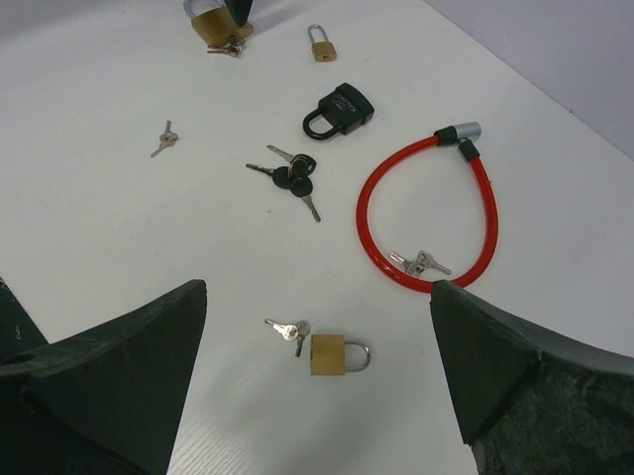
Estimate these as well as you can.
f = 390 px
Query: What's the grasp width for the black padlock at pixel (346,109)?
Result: ~2.1in
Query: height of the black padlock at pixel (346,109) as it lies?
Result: ~1.1in
